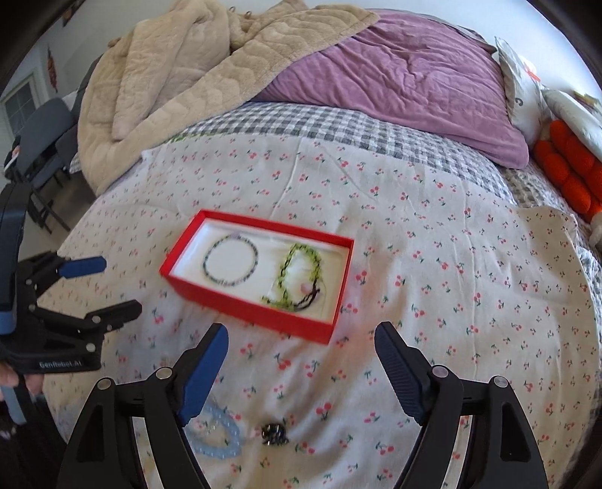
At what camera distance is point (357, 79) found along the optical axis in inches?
16.71

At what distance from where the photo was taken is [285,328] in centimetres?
20.6

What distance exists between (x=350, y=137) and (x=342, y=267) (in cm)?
27.3

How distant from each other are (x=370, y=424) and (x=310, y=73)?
67.4 centimetres

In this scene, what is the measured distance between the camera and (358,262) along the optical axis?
266 mm

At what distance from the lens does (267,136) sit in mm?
355

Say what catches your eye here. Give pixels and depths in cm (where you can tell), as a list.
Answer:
- purple pillow (414,82): 39.2 cm
- green bracelet (297,278)
- beaded bracelet (230,263)
- red box (240,301): 18.4 cm
- beige blanket (180,75)
- dark ring (274,432)

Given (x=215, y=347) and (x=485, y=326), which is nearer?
(x=215, y=347)

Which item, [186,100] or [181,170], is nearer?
[181,170]

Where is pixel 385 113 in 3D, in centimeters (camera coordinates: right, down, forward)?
(19.9, -36.3, 44.3)

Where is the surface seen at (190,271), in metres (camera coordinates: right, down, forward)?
(-0.117, 0.007, 0.223)

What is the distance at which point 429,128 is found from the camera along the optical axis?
0.421 metres

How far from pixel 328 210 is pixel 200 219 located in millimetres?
166

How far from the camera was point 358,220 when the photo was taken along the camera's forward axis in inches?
11.49

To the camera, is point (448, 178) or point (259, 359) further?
point (448, 178)

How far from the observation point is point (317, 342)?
0.213 meters

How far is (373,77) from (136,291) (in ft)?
2.139

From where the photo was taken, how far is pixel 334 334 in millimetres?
224
